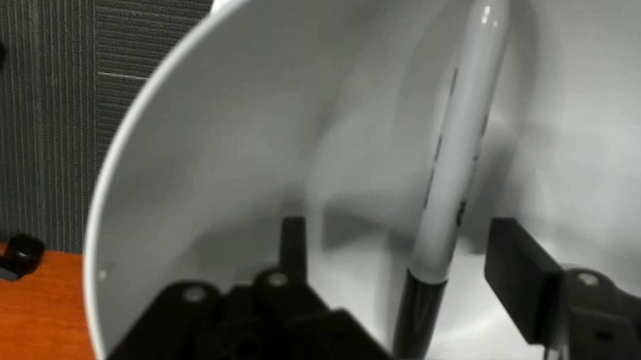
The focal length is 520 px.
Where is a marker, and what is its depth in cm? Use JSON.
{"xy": [487, 17], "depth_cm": 12.8}
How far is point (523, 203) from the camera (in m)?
0.175
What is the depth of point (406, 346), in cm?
17.9
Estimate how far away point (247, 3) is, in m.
0.100
